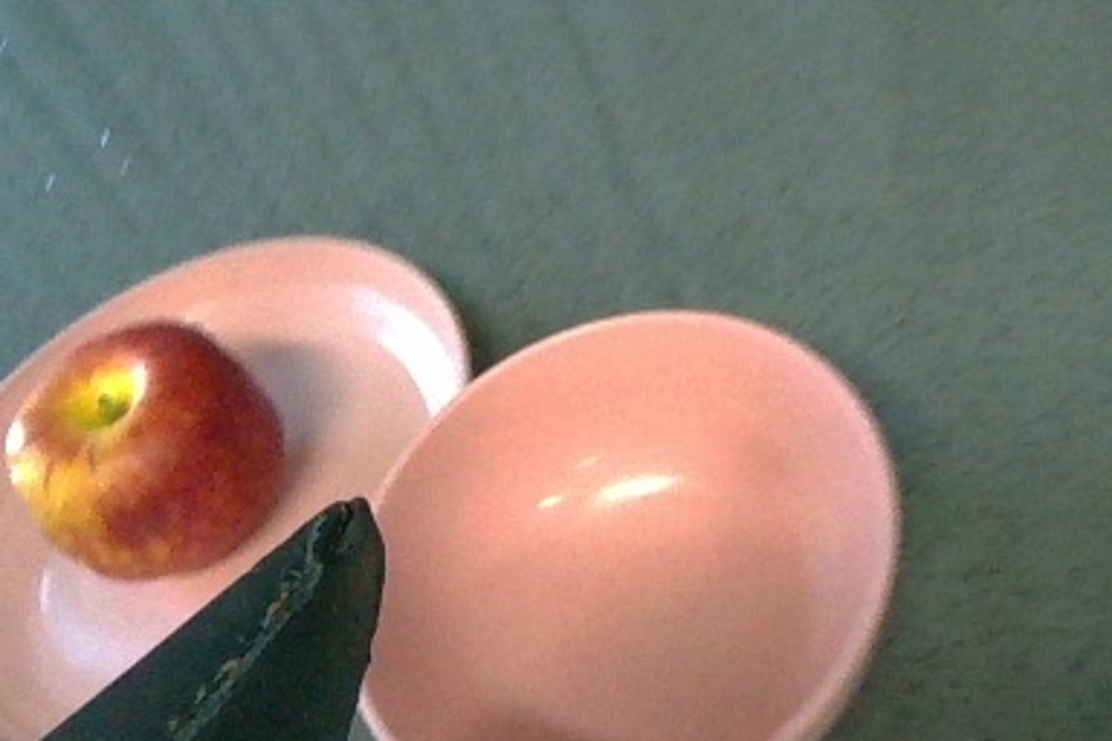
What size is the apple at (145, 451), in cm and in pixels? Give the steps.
Physical span: about 7.8 cm
Edge pixels: (75, 350), (221, 559)
Span in the image = sqrt((221 - 75)^2 + (559 - 350)^2) = 255 px
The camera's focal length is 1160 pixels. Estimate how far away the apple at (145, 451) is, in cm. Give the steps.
Distance = focal length * physical span / span in the image = 1160 * 7.8 / 255 = 35.5 cm
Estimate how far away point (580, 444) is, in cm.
33.7
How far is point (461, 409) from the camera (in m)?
0.315
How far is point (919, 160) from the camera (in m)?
0.417
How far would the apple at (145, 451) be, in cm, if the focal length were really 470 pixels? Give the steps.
Distance = focal length * physical span / span in the image = 470 * 7.8 / 255 = 14.4 cm
